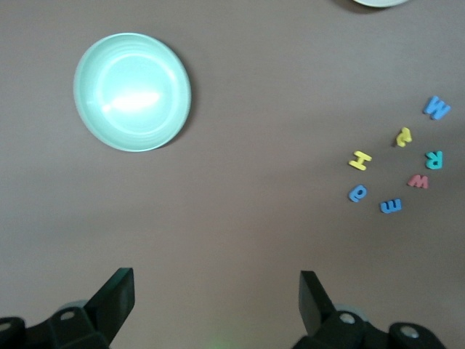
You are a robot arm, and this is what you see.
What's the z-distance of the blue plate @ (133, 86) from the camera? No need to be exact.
I'd estimate 50 centimetres.
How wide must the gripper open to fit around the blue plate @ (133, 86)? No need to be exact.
I'd put it at 20 centimetres.
